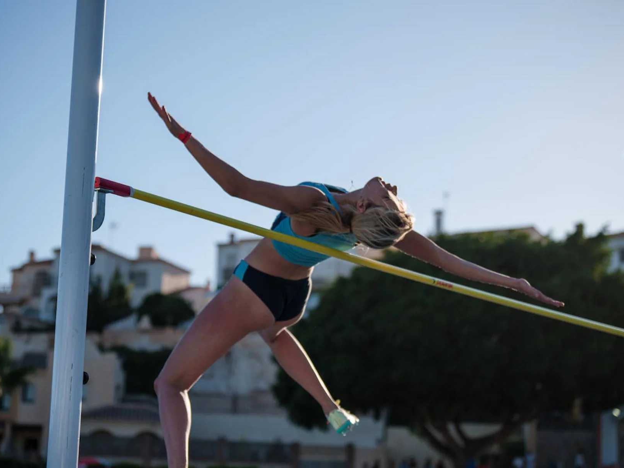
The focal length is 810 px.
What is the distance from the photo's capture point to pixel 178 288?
5659 centimetres

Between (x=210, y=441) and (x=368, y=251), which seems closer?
(x=368, y=251)

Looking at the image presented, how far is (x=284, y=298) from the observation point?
3.57 m

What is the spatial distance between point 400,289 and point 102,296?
28903 millimetres

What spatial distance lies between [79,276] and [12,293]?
55.0 m

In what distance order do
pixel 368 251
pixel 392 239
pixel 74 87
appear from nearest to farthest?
1. pixel 74 87
2. pixel 392 239
3. pixel 368 251

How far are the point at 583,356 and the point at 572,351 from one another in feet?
1.16

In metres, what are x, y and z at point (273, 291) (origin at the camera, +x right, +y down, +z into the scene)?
(-0.17, 0.25, 3.49)

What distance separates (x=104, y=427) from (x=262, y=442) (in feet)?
28.8

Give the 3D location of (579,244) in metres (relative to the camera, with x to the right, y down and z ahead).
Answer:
(7.99, 0.33, 24.14)

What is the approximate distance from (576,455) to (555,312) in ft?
93.1

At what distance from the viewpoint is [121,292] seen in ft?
162

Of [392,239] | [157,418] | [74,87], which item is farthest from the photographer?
[157,418]

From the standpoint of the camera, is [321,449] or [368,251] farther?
[321,449]

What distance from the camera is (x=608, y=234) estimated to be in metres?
26.2

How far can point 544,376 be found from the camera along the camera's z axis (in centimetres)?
2204

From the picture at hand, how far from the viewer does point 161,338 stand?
39513 mm

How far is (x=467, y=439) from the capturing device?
2460 cm

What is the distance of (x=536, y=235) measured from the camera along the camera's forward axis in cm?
4483

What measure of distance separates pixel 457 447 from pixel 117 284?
29.7 metres

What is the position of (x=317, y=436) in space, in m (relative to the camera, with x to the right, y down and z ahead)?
(0.22, 7.86, 31.29)

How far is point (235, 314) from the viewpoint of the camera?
342 cm

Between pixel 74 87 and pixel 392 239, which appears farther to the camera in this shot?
pixel 392 239
